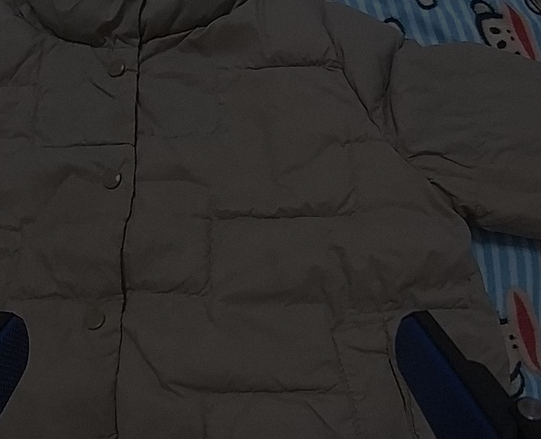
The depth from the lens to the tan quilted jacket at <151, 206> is 12 in.
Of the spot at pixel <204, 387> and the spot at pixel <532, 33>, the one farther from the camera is the spot at pixel <532, 33>.
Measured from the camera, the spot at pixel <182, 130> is 13 in away.
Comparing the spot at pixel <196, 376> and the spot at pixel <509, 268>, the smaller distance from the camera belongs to the spot at pixel <196, 376>.
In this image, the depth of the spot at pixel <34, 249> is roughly 11 in.
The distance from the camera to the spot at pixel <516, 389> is 11 in.
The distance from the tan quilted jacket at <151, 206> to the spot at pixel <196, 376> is 5 in.
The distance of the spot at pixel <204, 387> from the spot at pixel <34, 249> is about 6 in.
